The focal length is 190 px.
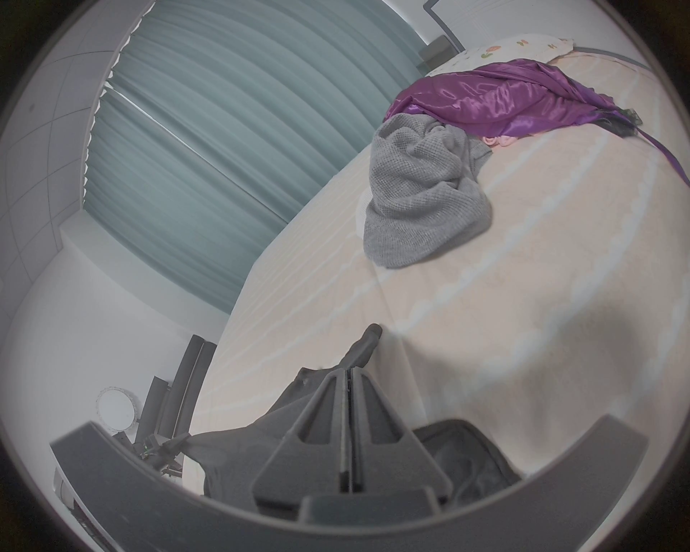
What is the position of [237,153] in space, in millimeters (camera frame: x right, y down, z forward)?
(-802, -910, 1112)

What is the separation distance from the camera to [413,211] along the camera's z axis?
173 millimetres

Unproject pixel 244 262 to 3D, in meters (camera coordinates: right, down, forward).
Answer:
(-1.043, -0.139, 1.803)

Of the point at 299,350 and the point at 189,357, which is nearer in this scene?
the point at 299,350

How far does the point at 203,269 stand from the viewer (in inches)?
72.47

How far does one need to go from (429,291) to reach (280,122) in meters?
1.455

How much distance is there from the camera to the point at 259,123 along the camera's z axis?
994mm

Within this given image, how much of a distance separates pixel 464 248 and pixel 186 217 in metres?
2.123

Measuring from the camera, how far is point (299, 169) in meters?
1.244

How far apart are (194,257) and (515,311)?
241.8cm

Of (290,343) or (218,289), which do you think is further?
(218,289)

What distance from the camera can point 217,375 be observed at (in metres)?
0.556

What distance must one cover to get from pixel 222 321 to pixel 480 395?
111.74 inches

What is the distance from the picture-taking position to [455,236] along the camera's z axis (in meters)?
0.157

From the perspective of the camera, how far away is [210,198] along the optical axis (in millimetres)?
1328

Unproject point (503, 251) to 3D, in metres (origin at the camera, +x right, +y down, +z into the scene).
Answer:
(0.138, -0.022, 0.131)

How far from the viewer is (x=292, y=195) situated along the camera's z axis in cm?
137.0

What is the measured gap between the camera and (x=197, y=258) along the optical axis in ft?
5.674

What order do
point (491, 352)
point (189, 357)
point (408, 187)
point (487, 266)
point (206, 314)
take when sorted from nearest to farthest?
1. point (491, 352)
2. point (487, 266)
3. point (408, 187)
4. point (189, 357)
5. point (206, 314)

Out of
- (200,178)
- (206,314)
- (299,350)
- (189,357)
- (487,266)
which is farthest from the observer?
(206,314)

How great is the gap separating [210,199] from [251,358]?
158.2cm

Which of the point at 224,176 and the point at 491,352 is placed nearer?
the point at 491,352

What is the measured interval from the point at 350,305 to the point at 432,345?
0.409 feet
